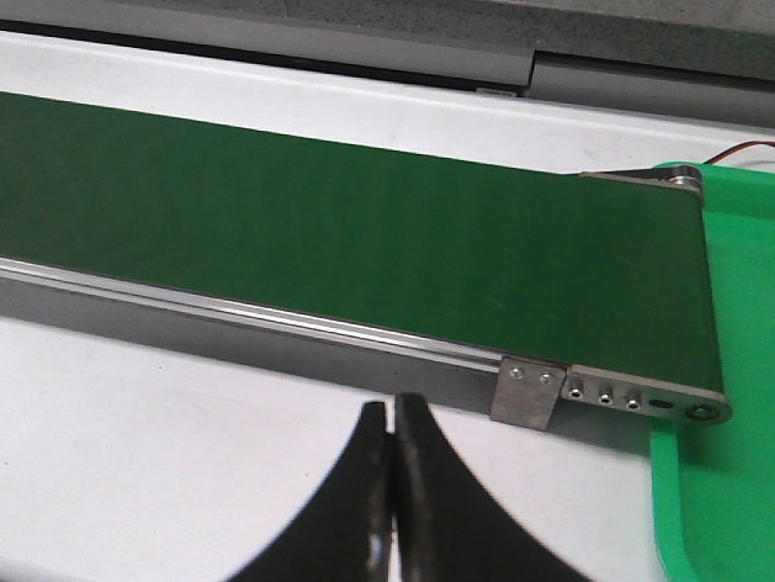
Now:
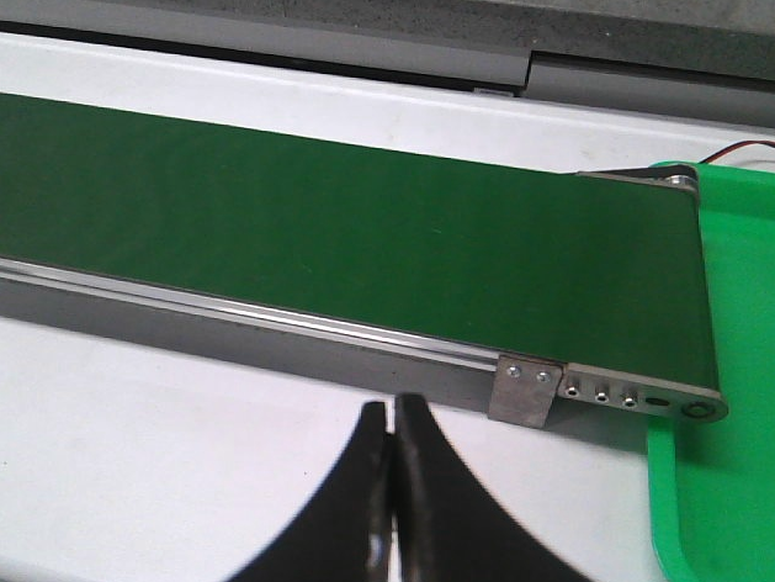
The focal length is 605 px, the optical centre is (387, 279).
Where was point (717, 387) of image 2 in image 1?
[721, 390]
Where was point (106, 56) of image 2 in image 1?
[109, 55]
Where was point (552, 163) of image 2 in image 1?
[555, 164]
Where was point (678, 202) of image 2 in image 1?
[682, 203]
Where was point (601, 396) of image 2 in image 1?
[605, 398]
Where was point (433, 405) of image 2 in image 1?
[433, 405]
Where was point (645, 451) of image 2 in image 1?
[648, 454]
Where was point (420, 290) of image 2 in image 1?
[422, 291]
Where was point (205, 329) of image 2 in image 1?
[206, 330]
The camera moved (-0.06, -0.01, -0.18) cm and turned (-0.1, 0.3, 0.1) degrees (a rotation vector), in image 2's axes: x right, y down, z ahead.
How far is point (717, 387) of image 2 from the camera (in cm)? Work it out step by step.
Match in image 1: (721, 390)
Lens distortion: small
Corrected for the turn = (721, 390) rotated by (0.1, -0.3, -0.1) degrees = (717, 388)
Parallax in y = 388 - 387 = 1 px, too small to triangulate
Depth ≈ 30.1 cm
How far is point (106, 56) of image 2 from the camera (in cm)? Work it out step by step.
Match in image 1: (109, 55)
Lens distortion: small
Corrected for the turn = (109, 55) rotated by (0.1, -0.3, -0.1) degrees = (105, 54)
Parallax in y = 54 - 56 = -2 px, too small to triangulate
Depth ≈ 61.5 cm
